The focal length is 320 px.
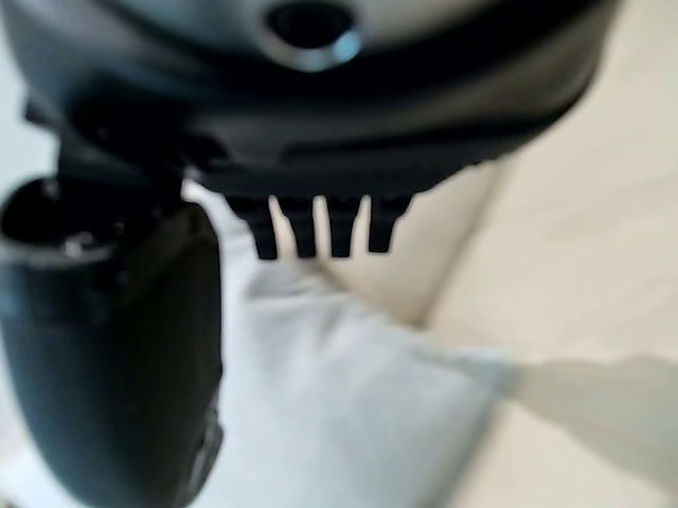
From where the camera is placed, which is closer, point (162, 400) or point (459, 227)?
point (162, 400)

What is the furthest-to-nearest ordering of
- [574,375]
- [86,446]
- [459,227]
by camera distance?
[459,227]
[574,375]
[86,446]

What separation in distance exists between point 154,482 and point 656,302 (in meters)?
0.279

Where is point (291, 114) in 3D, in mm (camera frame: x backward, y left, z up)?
(-50, 7, 24)

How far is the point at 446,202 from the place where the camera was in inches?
16.72

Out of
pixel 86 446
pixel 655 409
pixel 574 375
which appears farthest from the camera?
pixel 574 375

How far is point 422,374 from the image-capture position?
0.258 meters

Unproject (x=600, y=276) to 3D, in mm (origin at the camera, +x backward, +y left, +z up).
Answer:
(-236, -197, -8)

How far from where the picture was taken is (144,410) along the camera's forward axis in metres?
0.075

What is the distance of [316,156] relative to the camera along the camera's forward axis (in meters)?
0.061

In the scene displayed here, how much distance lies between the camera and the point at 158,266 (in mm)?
70

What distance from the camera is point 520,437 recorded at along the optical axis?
0.226m

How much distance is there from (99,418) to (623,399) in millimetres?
260

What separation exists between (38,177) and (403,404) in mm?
250

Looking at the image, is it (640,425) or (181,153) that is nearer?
(181,153)

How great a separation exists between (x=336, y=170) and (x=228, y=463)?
0.268 meters

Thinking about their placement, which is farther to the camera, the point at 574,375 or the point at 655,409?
the point at 574,375

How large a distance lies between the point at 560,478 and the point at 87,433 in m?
0.252

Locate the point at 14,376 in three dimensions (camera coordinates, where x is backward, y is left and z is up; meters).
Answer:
(-0.065, 0.068, -0.023)

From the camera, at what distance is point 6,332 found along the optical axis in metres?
0.061

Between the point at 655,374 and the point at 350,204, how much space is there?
0.704 ft

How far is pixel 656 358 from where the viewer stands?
0.607 ft

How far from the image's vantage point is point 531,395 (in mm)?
233
